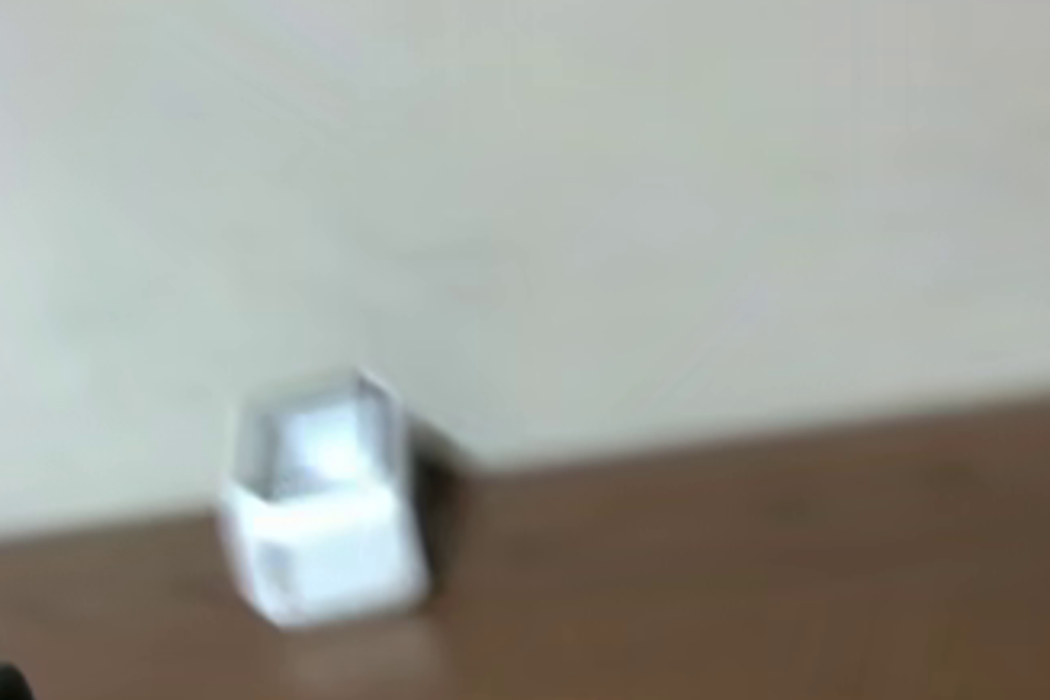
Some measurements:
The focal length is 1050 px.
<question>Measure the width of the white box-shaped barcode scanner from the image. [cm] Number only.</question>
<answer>9.8</answer>
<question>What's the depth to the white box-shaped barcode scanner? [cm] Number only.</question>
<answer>51.2</answer>
